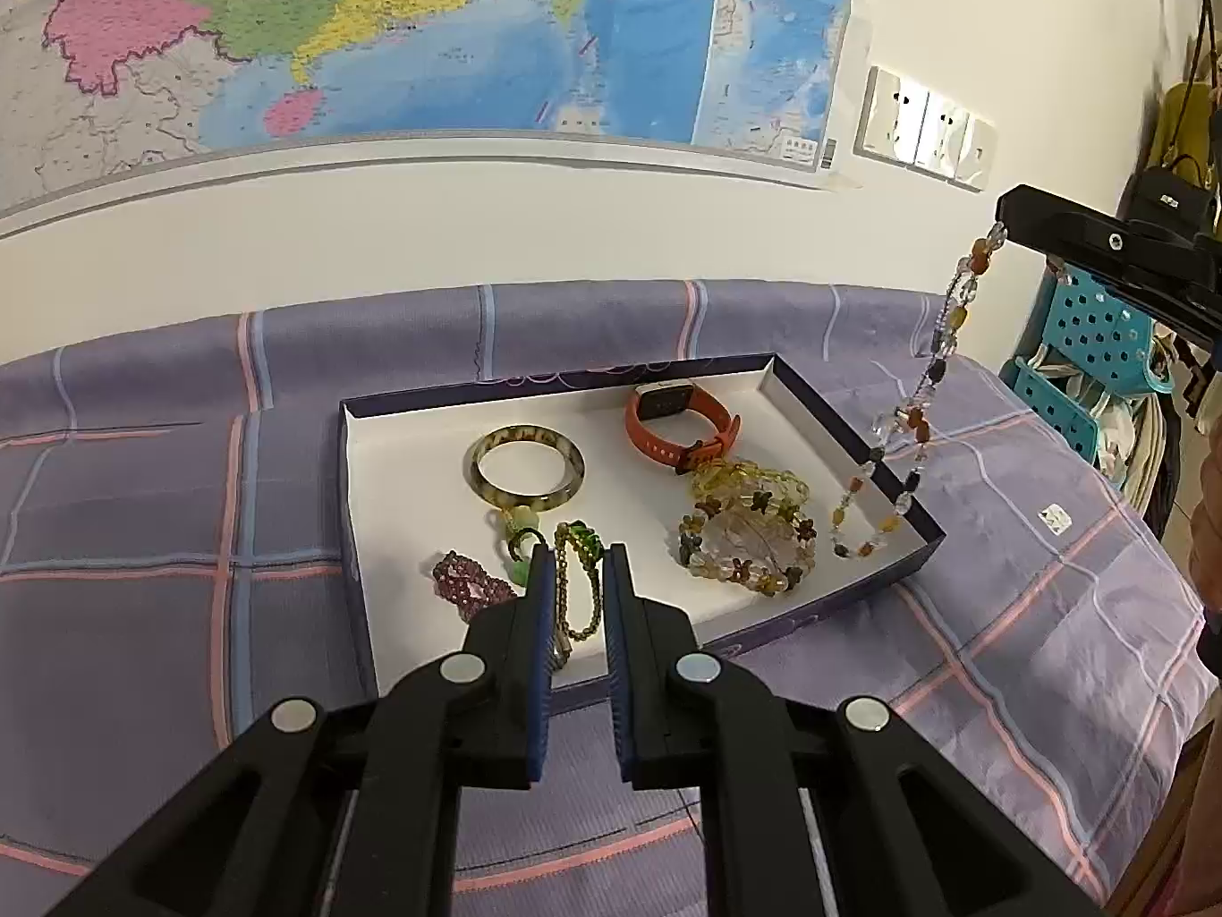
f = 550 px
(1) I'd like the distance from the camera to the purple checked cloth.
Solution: 7.6 inches
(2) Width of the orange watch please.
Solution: 2.7 inches
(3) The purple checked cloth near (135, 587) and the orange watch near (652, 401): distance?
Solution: 12.3 inches
